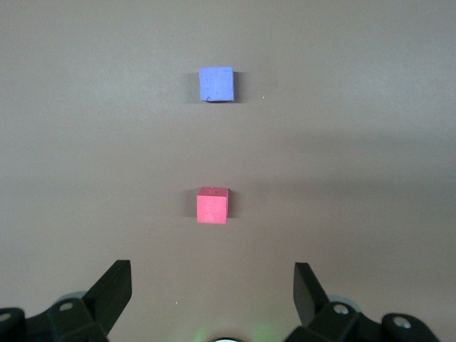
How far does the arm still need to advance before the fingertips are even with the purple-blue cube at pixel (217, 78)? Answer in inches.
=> Approx. 14.0 inches.
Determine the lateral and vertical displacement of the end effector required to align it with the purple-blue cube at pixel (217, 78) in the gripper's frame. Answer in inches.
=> Left by 0.5 inches; up by 8.1 inches.
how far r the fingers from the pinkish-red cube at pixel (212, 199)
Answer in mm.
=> Approx. 395 millimetres.
